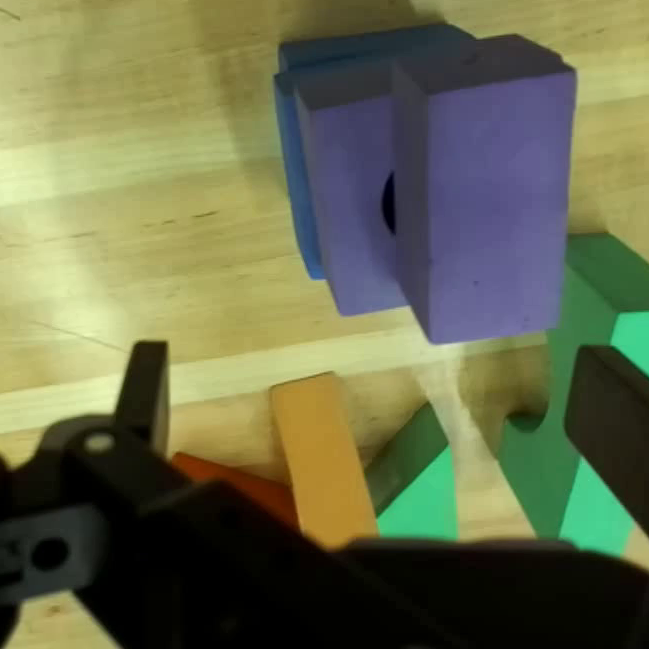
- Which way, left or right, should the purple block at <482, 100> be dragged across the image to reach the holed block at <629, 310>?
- Right.
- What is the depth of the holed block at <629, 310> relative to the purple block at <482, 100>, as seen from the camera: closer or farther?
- Farther.
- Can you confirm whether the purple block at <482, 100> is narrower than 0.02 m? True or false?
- False.
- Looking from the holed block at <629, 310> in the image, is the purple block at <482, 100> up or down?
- Up.
